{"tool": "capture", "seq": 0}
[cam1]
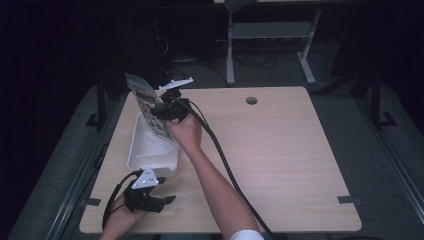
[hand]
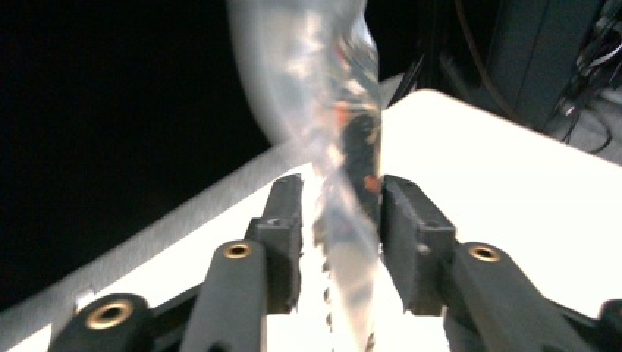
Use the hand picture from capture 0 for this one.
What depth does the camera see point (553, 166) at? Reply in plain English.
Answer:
The camera is separated from point (553, 166) by 32.3cm.
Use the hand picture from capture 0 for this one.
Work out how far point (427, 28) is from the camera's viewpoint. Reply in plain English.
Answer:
Looking through the camera, point (427, 28) is about 120.2cm away.
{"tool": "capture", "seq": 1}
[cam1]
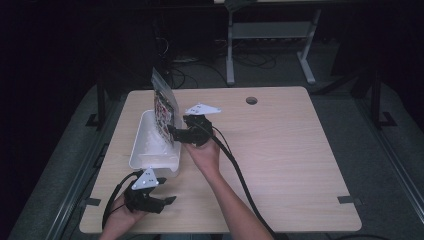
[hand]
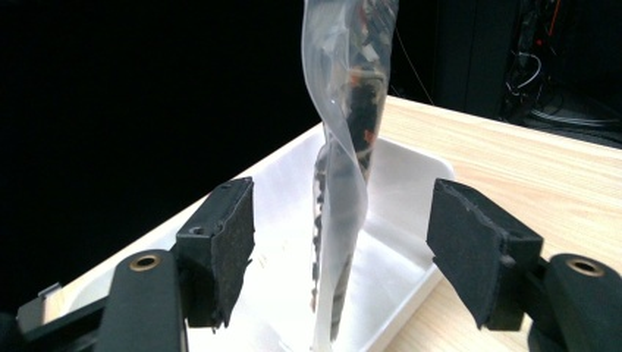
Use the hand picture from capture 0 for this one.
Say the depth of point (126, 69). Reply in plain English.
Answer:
Point (126, 69) lies at roughly 70.0cm from the camera.
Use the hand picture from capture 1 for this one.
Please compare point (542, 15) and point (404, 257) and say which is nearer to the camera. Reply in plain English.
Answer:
Between point (542, 15) and point (404, 257), the lens is nearest to point (404, 257).
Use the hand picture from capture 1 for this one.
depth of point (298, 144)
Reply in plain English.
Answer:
The depth of point (298, 144) is 29.1cm.
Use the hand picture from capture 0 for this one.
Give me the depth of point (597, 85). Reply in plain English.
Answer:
From where the picture was taken, point (597, 85) is about 124.6cm away.
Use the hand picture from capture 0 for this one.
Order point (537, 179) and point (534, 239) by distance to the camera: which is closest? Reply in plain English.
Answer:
Of the two, point (537, 179) and point (534, 239), the one nearest the camera is point (534, 239).
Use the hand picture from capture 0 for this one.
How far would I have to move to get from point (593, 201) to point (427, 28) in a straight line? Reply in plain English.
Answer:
As the crow flies, point (593, 201) to point (427, 28) is 110.2cm.
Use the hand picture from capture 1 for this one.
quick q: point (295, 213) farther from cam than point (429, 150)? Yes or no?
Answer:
no
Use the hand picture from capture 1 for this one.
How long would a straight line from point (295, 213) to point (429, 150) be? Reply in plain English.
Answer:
A straight line from point (295, 213) to point (429, 150) would be 18.2cm long.
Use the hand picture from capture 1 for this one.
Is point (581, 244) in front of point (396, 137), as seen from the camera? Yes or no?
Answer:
yes
